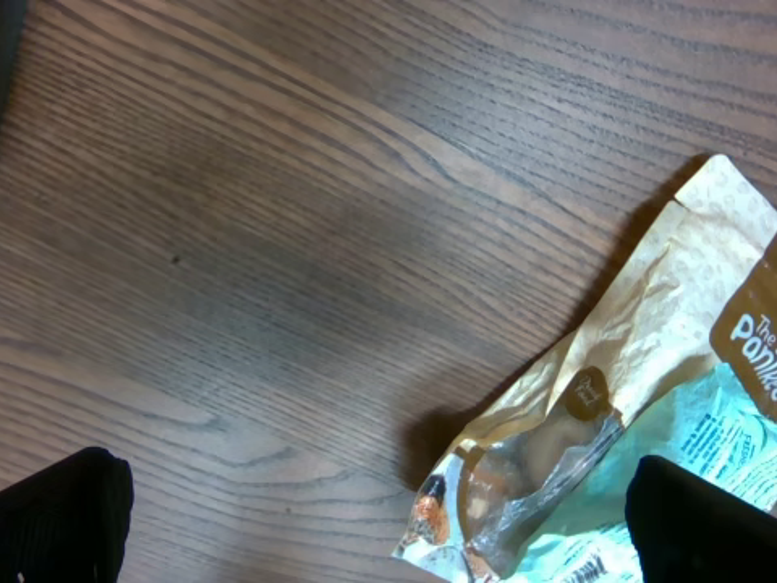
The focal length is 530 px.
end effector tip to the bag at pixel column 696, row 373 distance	17 centimeters.
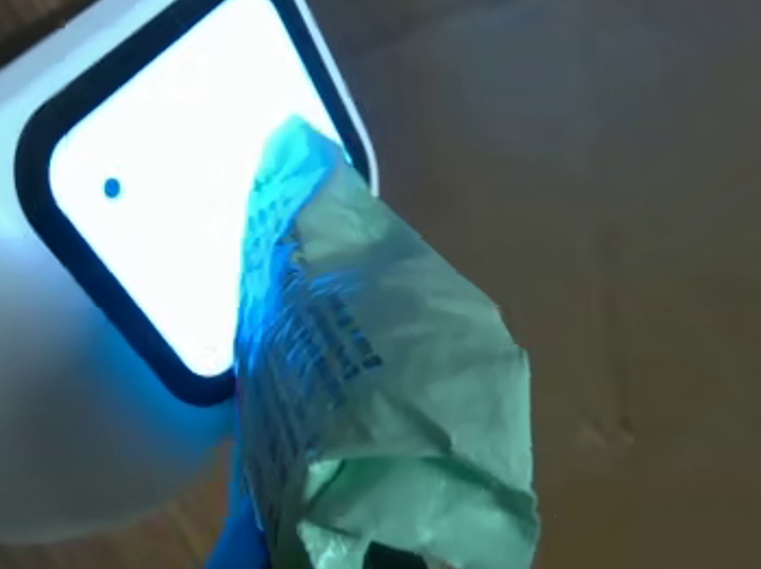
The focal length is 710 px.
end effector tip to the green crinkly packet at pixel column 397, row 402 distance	3 centimeters.
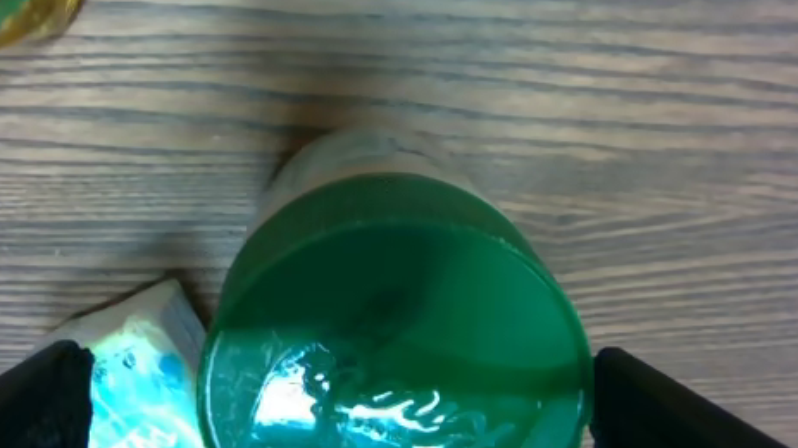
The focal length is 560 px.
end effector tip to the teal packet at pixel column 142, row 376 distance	8 centimeters.
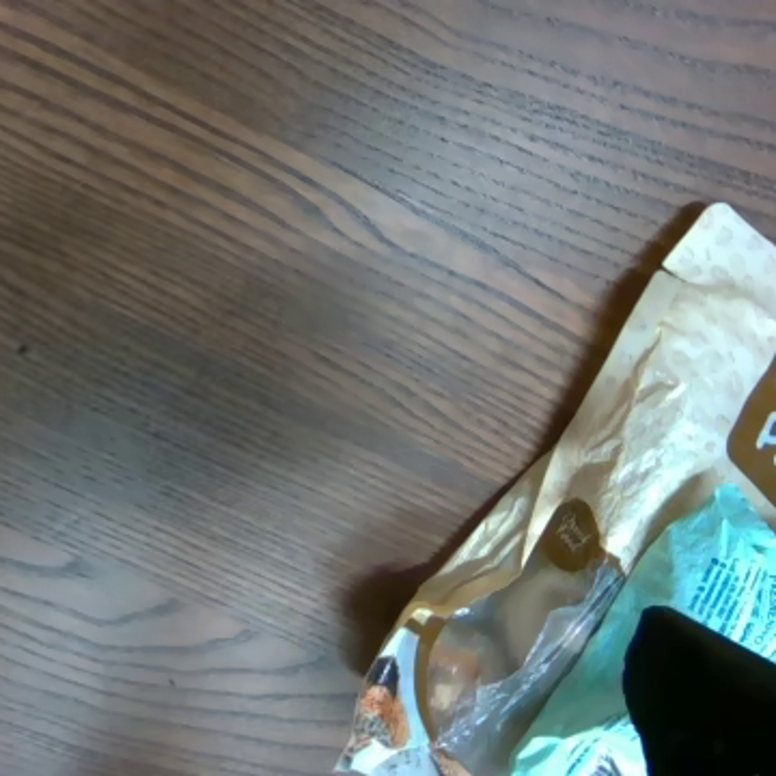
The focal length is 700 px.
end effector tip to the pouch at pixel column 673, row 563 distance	16 centimeters.
